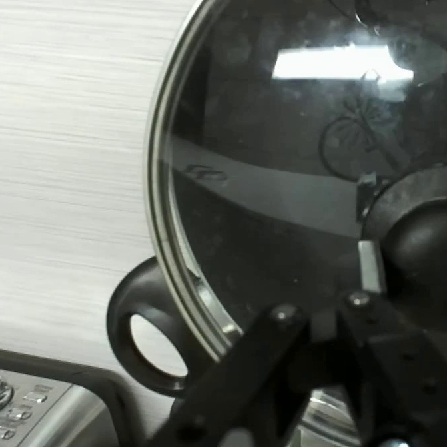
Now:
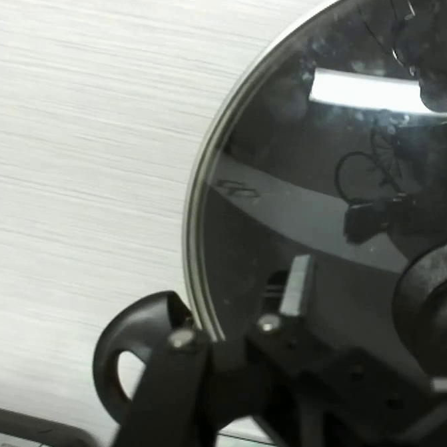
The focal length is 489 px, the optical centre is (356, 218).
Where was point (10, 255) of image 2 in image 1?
[16, 205]
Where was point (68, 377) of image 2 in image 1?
[90, 321]
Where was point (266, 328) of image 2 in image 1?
on the gripper
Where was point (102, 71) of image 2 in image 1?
[67, 2]
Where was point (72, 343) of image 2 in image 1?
[87, 287]
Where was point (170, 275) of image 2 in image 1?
hidden
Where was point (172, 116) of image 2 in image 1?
[141, 42]
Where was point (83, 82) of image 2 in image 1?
[51, 17]
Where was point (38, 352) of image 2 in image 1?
[59, 299]
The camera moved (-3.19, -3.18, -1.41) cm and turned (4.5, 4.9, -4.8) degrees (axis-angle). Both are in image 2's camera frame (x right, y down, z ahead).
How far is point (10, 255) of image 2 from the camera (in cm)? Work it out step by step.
In image 1: (16, 205)
Lens distortion: small
Without the rotation = (16, 205) rotated by (-4.5, -4.9, 4.8) degrees = (-49, 212)
Shift in x = -49 - 10 = -59 px
Pixels from centre = -49 - 356 = -405 px
Depth = (focal length * move right - pixels from centre * move ahead) / shift = (489 * (-3.19) - (-405) * (-1.41)) / (-59) = (-1559.91 - 571.05) / (-59) = -2130.96 / (-59) = 36.1 cm
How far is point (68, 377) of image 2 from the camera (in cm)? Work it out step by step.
In image 1: (90, 321)
Lens distortion: small
Without the rotation = (90, 321) rotated by (-4.5, -4.9, 4.8) degrees = (17, 342)
Shift in x = 17 - 68 = -51 px
Pixels from centre = 17 - 356 = -339 px
Depth = (focal length * move right - pixels from centre * move ahead) / shift = (489 * (-3.19) - (-339) * (-1.41)) / (-51) = (-1559.91 - 477.99) / (-51) = -2037.9 / (-51) = 40.0 cm
